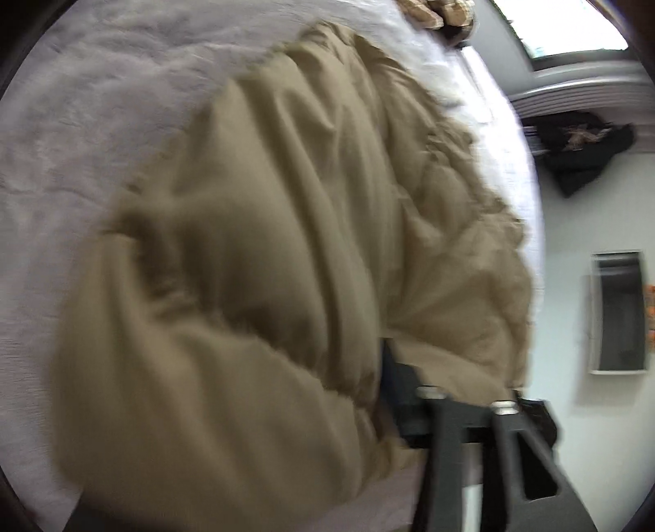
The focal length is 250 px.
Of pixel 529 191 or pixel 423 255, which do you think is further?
pixel 529 191

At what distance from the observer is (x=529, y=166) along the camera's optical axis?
871 mm

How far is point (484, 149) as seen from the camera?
0.473 metres

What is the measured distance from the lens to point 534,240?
714mm

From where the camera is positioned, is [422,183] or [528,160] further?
[528,160]

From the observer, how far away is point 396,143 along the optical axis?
168 mm

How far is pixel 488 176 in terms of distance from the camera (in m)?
0.456

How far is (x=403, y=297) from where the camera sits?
0.154 m

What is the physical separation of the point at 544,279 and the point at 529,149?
3.081 feet

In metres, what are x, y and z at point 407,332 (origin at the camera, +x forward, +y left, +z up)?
(0.154, -0.048, -0.033)

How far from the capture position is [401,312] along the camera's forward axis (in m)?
0.153

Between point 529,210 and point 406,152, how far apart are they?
92.3 cm

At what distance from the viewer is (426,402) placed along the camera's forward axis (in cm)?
7.3

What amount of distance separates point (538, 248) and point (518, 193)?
236mm

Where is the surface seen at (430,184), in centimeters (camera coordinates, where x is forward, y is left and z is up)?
(17.2, -7.5, 7.2)

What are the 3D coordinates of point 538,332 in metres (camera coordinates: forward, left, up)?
(1.107, -1.224, -0.307)

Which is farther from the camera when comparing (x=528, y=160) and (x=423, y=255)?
(x=528, y=160)

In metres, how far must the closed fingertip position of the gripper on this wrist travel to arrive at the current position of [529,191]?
1.138

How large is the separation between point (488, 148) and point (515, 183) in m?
0.270

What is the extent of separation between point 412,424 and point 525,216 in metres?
0.959

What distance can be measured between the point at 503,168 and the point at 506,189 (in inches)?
3.49

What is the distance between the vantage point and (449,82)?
1.323 ft

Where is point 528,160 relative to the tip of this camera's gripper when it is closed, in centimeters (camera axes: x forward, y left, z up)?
(75.0, -99.0, 63.6)
